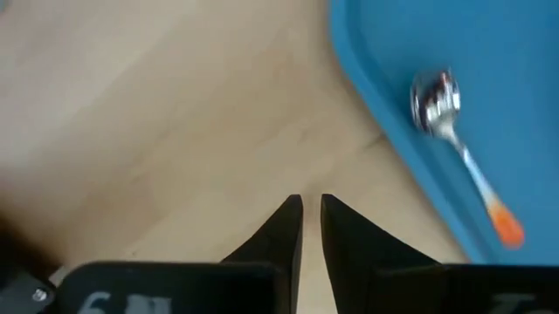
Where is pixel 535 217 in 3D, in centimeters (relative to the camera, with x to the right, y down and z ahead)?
(22.3, 5.1, 24.6)

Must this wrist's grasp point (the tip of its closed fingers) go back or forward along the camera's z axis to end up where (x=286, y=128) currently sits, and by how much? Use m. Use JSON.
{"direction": "forward", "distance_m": 0.099}

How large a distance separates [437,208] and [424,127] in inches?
2.88

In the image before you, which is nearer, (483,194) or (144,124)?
(144,124)

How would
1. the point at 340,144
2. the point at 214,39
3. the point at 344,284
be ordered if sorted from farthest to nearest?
the point at 340,144 > the point at 214,39 > the point at 344,284

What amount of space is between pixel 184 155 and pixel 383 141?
0.15 metres

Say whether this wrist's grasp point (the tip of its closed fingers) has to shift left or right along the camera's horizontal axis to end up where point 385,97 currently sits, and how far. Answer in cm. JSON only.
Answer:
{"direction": "right", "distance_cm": 6.0}

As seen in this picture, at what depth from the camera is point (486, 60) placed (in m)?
0.20

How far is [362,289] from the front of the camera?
2.41 inches

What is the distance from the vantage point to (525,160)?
22.5cm

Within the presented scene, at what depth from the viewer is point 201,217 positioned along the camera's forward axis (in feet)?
0.77

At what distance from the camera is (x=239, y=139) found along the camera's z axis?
0.21 metres

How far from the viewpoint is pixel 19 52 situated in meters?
0.18

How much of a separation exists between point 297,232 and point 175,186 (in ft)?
0.54

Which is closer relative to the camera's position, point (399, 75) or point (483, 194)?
point (399, 75)

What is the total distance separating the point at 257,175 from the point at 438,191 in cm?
14.5

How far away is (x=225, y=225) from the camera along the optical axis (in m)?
0.24

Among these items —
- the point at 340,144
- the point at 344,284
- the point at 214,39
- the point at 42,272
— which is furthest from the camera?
the point at 42,272

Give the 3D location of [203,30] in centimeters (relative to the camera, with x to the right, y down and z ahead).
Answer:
(-5.1, -8.3, 18.1)

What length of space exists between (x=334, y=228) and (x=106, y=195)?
0.690ft

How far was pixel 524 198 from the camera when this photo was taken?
0.24 metres

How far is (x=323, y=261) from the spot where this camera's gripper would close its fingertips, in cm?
16.6

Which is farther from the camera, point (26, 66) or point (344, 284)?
point (26, 66)

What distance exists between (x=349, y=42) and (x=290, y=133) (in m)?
0.07

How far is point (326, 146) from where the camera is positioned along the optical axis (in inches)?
8.46

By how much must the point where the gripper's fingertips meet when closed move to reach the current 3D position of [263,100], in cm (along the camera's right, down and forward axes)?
(-2.3, -6.1, 9.0)

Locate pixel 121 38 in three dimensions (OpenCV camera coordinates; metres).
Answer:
(-0.104, -0.078, 0.181)
